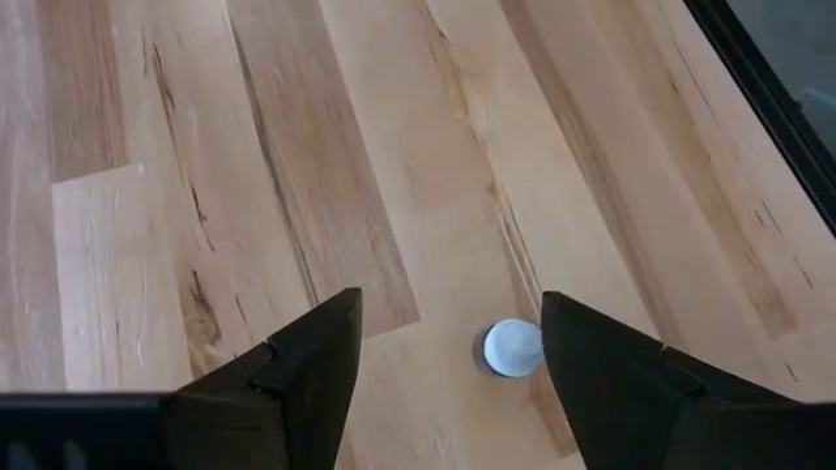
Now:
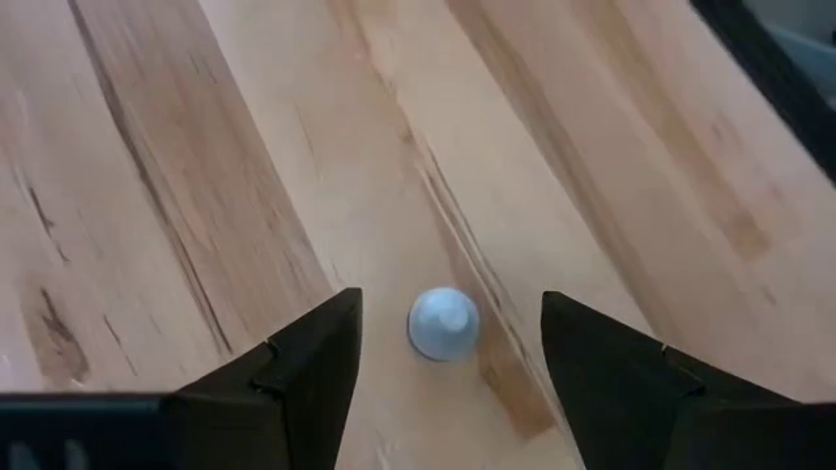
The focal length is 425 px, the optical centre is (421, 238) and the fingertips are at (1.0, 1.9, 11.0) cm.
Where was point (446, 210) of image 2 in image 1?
[517, 255]
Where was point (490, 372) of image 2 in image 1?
[538, 395]
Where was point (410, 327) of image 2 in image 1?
[485, 348]
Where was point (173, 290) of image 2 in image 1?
[290, 285]
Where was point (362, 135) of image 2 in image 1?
[454, 181]
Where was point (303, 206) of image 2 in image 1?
[401, 234]
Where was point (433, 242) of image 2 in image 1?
[503, 280]
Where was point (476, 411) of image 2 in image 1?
[522, 427]
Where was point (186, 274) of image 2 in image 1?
[302, 274]
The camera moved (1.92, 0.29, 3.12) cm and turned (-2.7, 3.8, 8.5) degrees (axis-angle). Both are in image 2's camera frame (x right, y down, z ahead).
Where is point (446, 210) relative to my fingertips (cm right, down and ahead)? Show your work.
Same point in image 1: (517, 255)
Lens distortion: small
Corrected for the turn = (517, 255) rotated by (2.7, -3.8, -8.5) degrees = (488, 223)
Disparity in x = 488 - 446 = 42 px
Pixels from centre = 488 - 421 = 67 px
Depth = (focal length * move right - pixels from centre * move ahead) / disparity = (425 * 1.92 - 67 * 3.12) / 42 = (816 - 209.04) / 42 = 606.96 / 42 = 14.5 cm
Right of the camera = (x - centre x) * depth / focal length = (446 - 421) * 14.5 / 425 = 0.9 cm
Down from the camera = (y - centre y) * depth / focal length = (210 - 238) * 14.5 / 425 = -1.0 cm
From the fingertips = (right, down, depth) - fingertips = (0.9, -1.0, 14.5) - (1.0, 1.9, 11.0) = (-0.1, -2.9, 3.5) cm
Between the fingers? no
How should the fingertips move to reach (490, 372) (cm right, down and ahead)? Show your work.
Same point in image 1: (538, 395)
Lens distortion: small
Corrected for the turn = (538, 395) rotated by (2.7, -3.8, -8.5) degrees = (526, 354)
Disparity in x = 526 - 490 = 36 px
Pixels from centre = 526 - 421 = 105 px
Depth = (focal length * move right - pixels from centre * move ahead) / disparity = (425 * 1.92 - 105 * 3.12) / 36 = (816 - 327.6) / 36 = 488.4 / 36 = 13.6 cm
Right of the camera = (x - centre x) * depth / focal length = (490 - 421) * 13.6 / 425 = 2.2 cm
Down from the camera = (y - centre y) * depth / focal length = (372 - 238) * 13.6 / 425 = 4.3 cm
From the fingertips = (right, down, depth) - fingertips = (2.2, 4.3, 13.6) - (1.0, 1.9, 11.0) = (1.2, 2.4, 2.6) cm
Between the fingers? no
